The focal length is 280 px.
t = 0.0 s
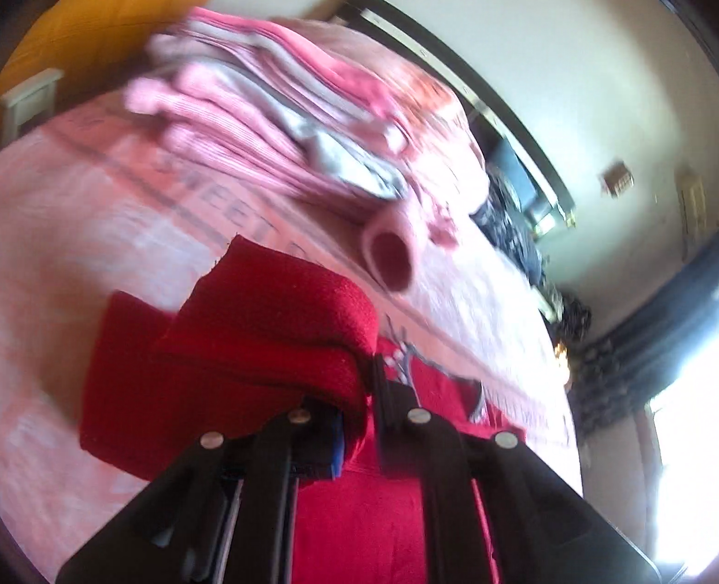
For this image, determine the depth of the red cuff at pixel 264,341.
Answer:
10.1 centimetres.
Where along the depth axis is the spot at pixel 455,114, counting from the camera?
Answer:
82.0 centimetres.
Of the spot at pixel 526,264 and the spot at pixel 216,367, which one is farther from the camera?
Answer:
The spot at pixel 526,264.
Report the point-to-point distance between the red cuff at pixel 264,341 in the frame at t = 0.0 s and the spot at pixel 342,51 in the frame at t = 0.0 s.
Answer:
83.8 centimetres.
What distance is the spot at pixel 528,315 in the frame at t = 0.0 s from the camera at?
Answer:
100.6 centimetres.
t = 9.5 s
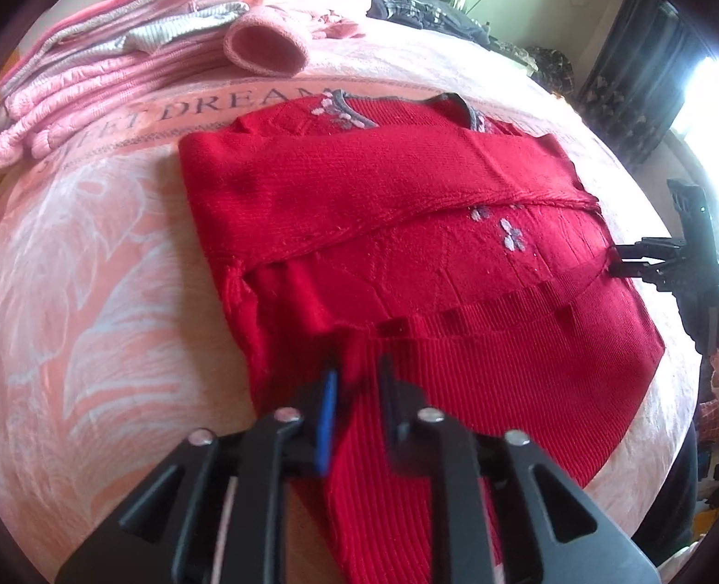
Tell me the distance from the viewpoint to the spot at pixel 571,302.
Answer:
17.7 centimetres.
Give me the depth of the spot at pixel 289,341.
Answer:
13.1 centimetres.
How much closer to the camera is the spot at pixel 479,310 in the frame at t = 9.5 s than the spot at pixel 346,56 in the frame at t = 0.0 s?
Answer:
41.5 centimetres.
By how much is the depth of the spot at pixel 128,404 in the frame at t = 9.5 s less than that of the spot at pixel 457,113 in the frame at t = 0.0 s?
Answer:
72.6 centimetres.
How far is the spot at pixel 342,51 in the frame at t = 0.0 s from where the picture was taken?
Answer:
57.6 centimetres.
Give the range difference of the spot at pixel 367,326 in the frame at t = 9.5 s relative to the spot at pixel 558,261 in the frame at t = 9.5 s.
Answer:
-6.2 centimetres.
